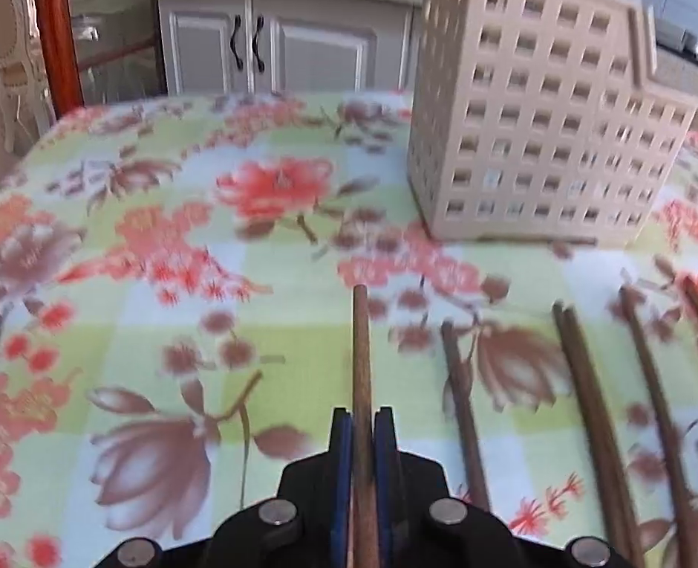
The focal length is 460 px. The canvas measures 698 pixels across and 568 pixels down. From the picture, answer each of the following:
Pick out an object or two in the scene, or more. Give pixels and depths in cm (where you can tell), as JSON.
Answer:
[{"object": "brown wooden chopstick", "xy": [362, 357]}, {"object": "beige perforated basket", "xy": [544, 105], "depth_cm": 18.8}, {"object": "round table", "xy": [84, 268], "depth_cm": 22.1}, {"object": "chair", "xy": [2, 38]}]

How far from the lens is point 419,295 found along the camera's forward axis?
0.215 meters

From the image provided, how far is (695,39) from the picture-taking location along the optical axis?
0.456 metres

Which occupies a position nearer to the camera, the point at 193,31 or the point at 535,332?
the point at 535,332

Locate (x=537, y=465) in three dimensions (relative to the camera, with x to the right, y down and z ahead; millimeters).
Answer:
(71, 67, 152)

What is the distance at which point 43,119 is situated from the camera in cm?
178.0

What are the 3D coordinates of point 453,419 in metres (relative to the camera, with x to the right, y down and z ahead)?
(0.040, 0.052, 0.167)

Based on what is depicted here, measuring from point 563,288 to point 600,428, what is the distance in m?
0.086

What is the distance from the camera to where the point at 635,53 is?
0.540 ft

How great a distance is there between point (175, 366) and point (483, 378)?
0.128 metres

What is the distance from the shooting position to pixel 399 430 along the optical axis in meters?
0.163

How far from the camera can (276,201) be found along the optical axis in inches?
10.59

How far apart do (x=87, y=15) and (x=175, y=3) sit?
42.1 centimetres

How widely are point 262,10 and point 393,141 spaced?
2.284 feet

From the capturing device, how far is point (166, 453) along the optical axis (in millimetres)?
150

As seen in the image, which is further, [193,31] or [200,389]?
[193,31]

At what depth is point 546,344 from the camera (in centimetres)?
19.6

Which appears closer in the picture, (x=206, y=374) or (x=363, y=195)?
(x=206, y=374)
